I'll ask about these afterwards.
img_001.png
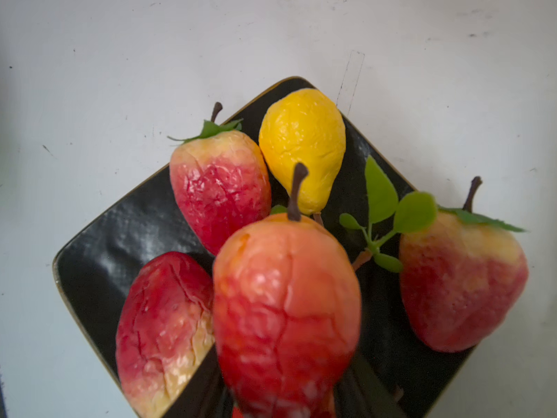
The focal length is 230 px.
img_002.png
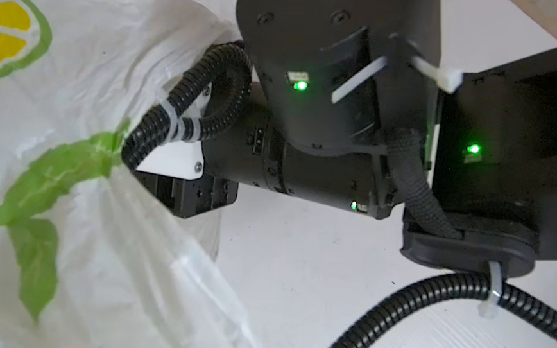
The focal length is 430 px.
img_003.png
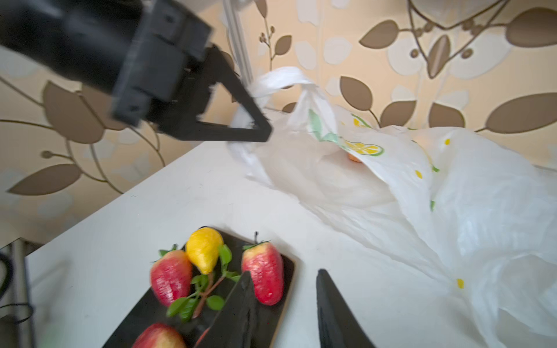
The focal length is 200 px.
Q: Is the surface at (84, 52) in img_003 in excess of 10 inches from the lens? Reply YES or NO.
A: NO
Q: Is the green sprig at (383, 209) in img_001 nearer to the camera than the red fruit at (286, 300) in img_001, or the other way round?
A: the red fruit
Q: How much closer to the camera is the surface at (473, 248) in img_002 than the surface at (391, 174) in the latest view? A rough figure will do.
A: 2 inches
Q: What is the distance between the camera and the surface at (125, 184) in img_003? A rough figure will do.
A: 22 inches
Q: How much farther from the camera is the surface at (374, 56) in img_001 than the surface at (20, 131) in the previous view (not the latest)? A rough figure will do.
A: 3 inches
